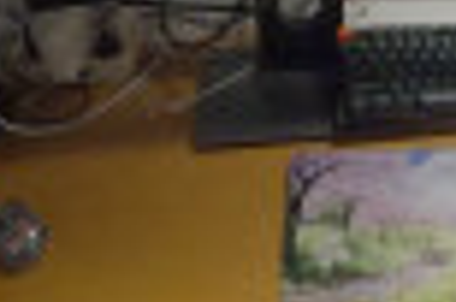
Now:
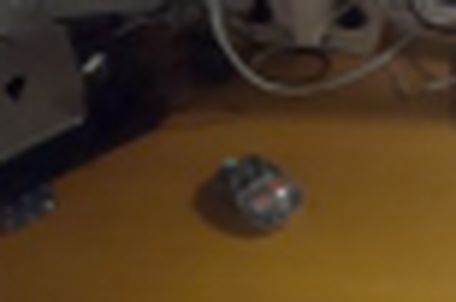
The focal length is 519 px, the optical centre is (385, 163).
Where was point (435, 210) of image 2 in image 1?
[161, 234]
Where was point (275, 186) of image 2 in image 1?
[27, 228]
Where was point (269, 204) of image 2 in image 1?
[21, 245]
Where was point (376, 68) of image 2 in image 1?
[127, 95]
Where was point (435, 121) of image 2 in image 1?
[173, 143]
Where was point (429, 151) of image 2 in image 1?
[163, 174]
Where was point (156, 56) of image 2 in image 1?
out of view
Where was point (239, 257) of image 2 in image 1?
[5, 297]
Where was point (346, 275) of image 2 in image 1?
out of view
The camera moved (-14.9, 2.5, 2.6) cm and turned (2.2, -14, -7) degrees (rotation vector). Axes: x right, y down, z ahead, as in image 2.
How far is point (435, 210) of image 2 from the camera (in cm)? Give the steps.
Same point in image 1: (161, 234)
Lens distortion: too large to triangulate
Estimated depth ≈ 47.0 cm
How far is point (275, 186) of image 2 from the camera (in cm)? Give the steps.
Same point in image 1: (27, 228)
Lens distortion: too large to triangulate
Estimated depth ≈ 45.3 cm
